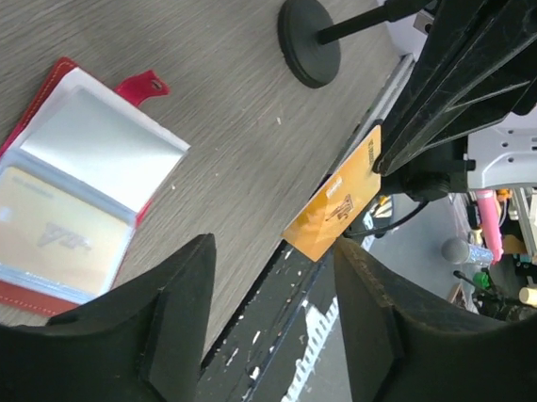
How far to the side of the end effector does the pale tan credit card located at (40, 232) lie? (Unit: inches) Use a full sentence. Taken left-right from the claw, the pale tan credit card located at (40, 232) is located 5.7 inches to the left.
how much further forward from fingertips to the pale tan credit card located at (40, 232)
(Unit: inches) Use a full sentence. In the pointing direction, the distance still to close between the jaws and the pale tan credit card located at (40, 232) is 2.4 inches.
